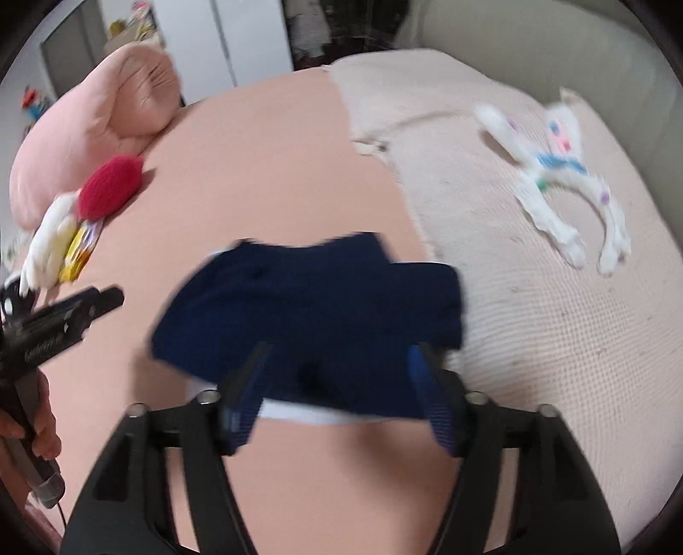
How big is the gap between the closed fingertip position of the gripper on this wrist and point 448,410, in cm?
6.8

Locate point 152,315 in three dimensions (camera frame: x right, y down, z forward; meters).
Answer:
(-0.225, 0.040, 0.257)

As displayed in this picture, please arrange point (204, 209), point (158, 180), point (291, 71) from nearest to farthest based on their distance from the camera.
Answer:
point (204, 209)
point (158, 180)
point (291, 71)

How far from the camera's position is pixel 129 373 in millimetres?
219

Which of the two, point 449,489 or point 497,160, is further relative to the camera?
point 497,160

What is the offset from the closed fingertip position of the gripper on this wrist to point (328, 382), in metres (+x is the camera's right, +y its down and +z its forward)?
(-0.008, 0.027, 0.028)

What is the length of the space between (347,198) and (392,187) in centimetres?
6.1

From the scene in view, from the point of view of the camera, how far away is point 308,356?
162 millimetres

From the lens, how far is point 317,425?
0.185 metres

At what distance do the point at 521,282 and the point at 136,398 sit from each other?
1.296 ft

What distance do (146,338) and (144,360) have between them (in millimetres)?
28

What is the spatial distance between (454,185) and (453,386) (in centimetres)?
23.8

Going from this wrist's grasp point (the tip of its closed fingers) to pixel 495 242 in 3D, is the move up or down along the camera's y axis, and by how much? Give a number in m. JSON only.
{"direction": "up", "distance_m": 0.072}

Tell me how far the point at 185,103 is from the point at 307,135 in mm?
1695

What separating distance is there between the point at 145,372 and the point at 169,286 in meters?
0.111

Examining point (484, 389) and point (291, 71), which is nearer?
point (484, 389)

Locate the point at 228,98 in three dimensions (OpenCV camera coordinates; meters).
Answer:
(-0.375, -0.623, 0.676)

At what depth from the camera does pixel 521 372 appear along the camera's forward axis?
0.150 metres

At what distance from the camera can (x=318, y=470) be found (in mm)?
166

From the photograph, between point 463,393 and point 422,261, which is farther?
point 422,261

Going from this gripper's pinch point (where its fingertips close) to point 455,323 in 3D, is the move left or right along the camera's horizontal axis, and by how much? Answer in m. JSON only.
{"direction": "right", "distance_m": 0.080}

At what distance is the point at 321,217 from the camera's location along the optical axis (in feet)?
0.994

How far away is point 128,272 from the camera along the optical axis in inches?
11.87

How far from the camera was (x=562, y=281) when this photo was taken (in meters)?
0.167

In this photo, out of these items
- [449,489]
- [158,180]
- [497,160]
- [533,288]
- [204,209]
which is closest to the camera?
[449,489]

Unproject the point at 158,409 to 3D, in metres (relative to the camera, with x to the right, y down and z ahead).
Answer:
(-0.184, 0.129, 0.198)

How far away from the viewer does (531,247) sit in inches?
7.51
